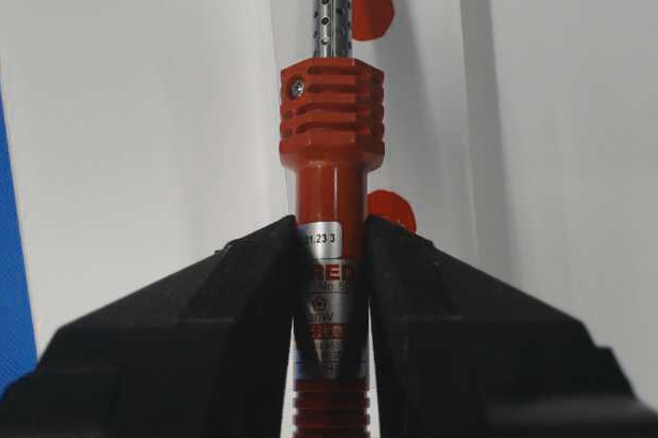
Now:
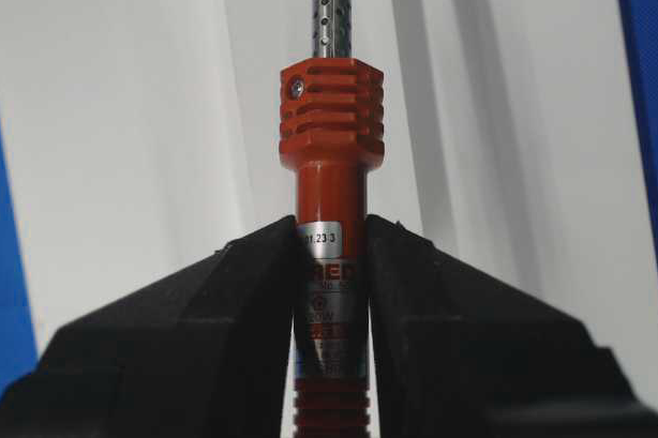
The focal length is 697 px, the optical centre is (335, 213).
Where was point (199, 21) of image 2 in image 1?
[241, 85]
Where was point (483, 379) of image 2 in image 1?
on the gripper
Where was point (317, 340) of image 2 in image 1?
moved
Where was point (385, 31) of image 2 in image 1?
[455, 113]
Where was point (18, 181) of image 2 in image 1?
[32, 256]
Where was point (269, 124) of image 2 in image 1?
hidden
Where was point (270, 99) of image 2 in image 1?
hidden
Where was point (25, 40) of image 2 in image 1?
[42, 96]
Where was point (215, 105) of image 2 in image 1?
[256, 180]
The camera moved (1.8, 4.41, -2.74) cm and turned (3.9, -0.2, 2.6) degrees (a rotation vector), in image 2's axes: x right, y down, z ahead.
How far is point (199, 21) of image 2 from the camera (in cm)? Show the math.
Match in image 1: (241, 85)
Lens distortion: small
With the camera's turn undone = (241, 85) rotated by (-3.9, 0.2, -2.6) degrees = (240, 138)
Disparity in y = 138 - 21 = 117 px
Pixels from centre = 138 - 213 = -75 px
Depth = (focal length * move down - pixels from centre * move ahead) / disparity = (697 * 4.41 - (-75) * (-2.74)) / 117 = (3073.77 - 205.5) / 117 = 2868.27 / 117 = 24.5 cm
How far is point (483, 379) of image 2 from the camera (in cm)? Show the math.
Match in image 1: it moves with the camera, so can't triangulate
Estimated depth: about 7.3 cm
